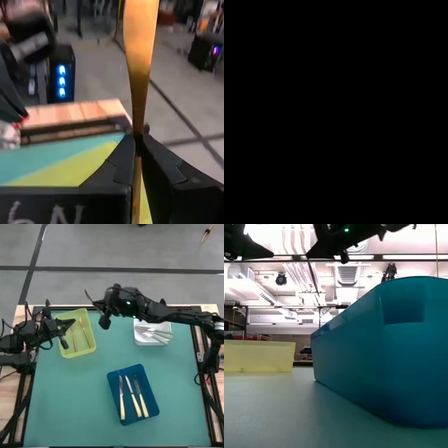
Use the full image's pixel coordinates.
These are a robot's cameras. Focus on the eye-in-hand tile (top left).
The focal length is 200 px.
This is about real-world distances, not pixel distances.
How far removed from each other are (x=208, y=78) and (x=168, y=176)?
10.811 ft

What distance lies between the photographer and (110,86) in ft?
8.28

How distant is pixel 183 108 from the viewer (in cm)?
227.2

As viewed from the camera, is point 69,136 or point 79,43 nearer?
point 69,136

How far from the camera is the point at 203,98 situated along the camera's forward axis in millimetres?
2496

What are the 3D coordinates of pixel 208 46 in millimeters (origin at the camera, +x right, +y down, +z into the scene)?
(1486, -1007, 3013)

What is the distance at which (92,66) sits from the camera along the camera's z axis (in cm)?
294.6

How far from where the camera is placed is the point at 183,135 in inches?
74.64

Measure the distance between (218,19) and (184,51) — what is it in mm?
867

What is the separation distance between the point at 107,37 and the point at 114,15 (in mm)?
934

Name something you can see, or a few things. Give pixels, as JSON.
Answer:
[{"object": "thin gold utensil", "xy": [140, 69]}]

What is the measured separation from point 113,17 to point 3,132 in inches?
188.58

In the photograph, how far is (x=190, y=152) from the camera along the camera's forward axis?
1.71 metres

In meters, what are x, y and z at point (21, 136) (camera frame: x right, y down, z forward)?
(-0.225, 0.061, 0.515)

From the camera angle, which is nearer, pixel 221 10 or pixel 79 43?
pixel 221 10

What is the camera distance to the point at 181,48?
13.257ft

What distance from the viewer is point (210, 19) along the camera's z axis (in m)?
3.23
